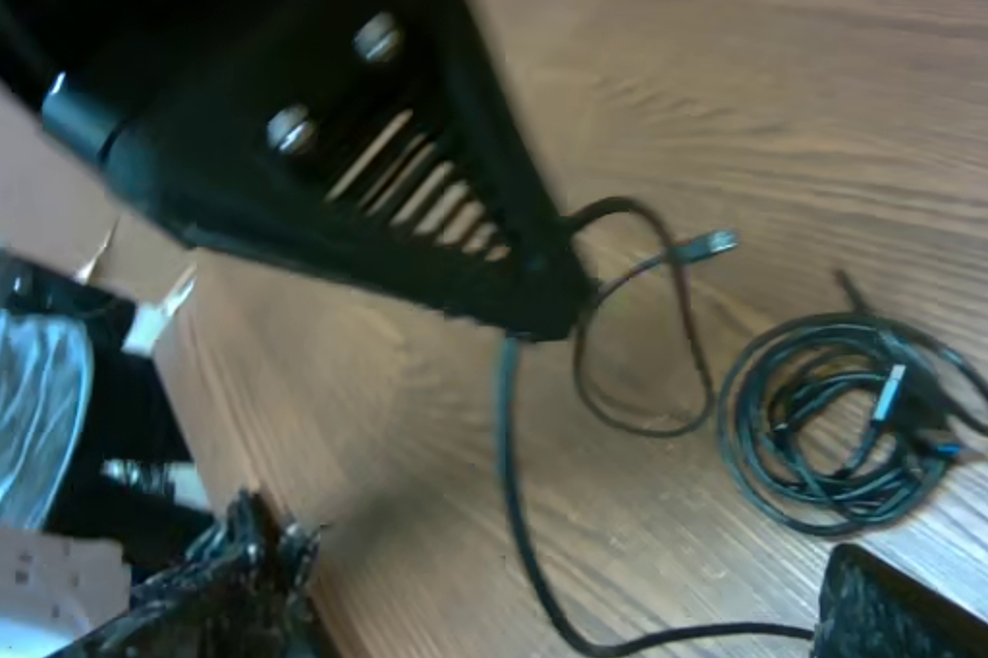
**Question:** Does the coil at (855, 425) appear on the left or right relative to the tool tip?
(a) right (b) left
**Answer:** (a)

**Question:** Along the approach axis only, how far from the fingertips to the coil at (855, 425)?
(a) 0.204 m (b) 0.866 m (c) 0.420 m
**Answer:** (a)

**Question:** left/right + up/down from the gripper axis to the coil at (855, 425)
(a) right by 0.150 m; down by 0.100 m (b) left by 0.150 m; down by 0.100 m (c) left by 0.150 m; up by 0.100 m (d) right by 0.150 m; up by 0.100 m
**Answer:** (a)

